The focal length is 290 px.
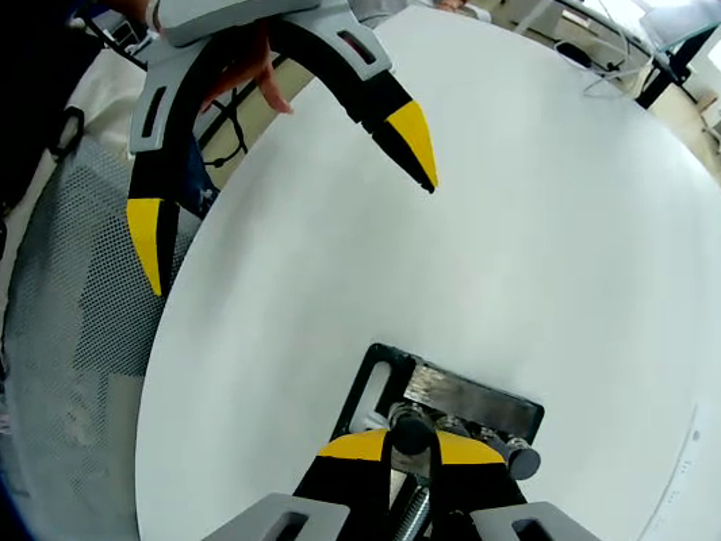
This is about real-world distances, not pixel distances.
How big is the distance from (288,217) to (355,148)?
8.2 cm

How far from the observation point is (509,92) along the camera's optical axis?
24.5cm

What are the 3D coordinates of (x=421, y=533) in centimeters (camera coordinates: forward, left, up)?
(11.8, -3.0, -16.2)

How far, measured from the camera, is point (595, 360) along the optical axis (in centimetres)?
16.4

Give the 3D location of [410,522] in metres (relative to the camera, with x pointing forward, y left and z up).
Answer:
(0.116, -0.023, -0.145)

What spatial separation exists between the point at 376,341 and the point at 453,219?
10.7 cm

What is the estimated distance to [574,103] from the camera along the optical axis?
0.789 ft

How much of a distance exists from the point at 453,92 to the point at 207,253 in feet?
0.920

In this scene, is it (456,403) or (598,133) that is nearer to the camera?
(456,403)

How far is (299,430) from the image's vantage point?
0.175 metres

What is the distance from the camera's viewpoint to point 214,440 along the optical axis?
178 mm

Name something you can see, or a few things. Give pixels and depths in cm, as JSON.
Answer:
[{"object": "dark rubber stopper", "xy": [414, 430], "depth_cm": 10.9}, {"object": "vise", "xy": [471, 391], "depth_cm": 13.4}]

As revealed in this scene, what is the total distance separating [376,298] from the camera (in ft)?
0.642

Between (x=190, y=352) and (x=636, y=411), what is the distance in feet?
1.298

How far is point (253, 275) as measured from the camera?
0.209m

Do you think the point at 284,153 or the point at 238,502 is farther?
the point at 284,153

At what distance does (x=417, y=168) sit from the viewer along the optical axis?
5.47 inches

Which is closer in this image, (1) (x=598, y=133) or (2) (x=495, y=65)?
(1) (x=598, y=133)
